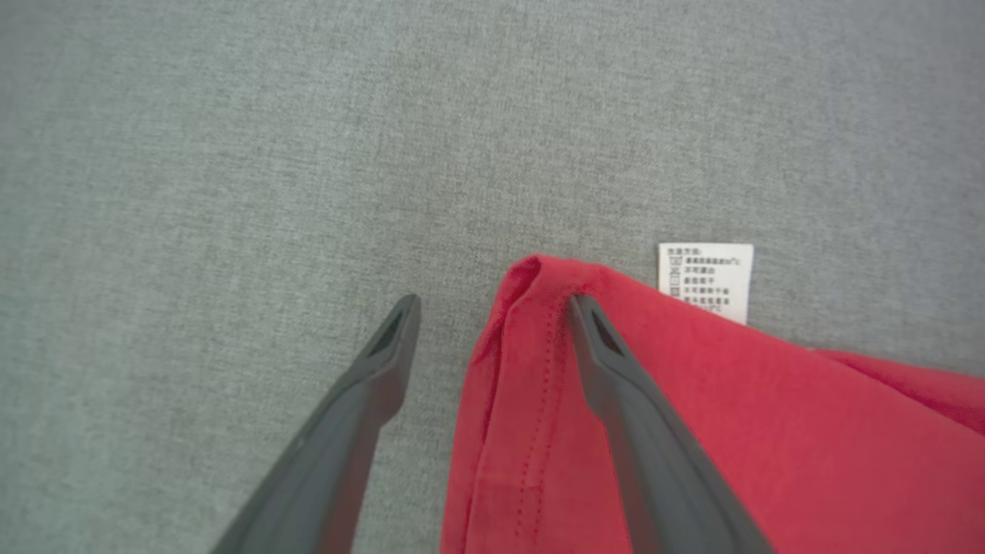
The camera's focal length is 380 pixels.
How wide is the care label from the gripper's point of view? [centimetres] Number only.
1.8

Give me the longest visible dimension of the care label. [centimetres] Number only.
2.6

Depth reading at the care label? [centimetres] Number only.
10.2

